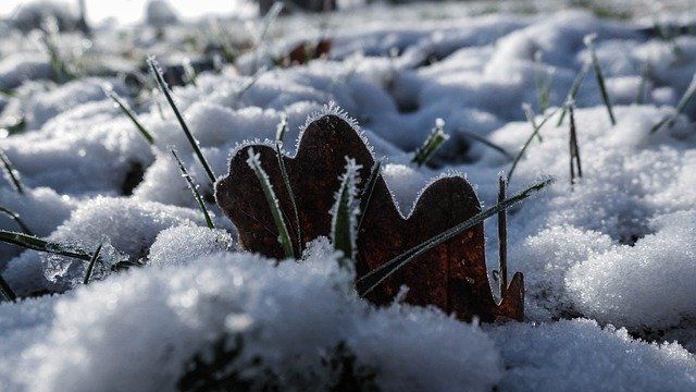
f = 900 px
Give me the depth of the brown oak leaf seen at (378, 223). Give it in cm. No need to be exact. Number only.
18
